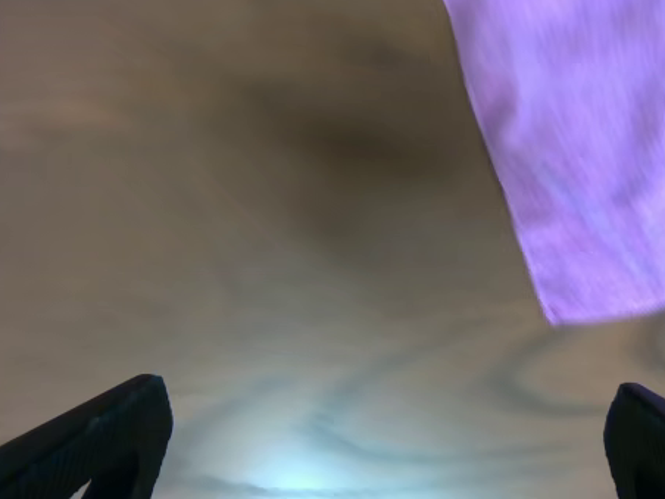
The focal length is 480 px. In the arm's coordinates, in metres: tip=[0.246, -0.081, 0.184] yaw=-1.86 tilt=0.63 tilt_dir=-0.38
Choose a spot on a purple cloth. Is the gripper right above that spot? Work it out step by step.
Purple cloth: pixel (661, 77)
Going straight down, the gripper lands at: (359, 345)
Error right in the picture ≈ 0.198 m
Error up in the picture ≈ 0.178 m
Picture right, in the arm's axes = (cos(yaw), sin(yaw)) = (cos(-1.86), sin(-1.86)) = (-0.285, -0.958)
Picture up, in the arm's axes = (-sin(yaw), cos(yaw)) = (0.958, -0.285)
Move = error right × picture right + error up × picture up = 0.198 × (-0.285, -0.958) + 0.178 × (0.958, -0.285) = (0.114, -0.240) m
Goal = tip + move = (0.246, -0.081) + (0.114, -0.240) = (0.360, -0.321) m
Length of the move = √(0.114² + (-0.240)²) = 0.266 m
Lined up (within 0.02 m)? 0.266 ≥ 0.02, so no
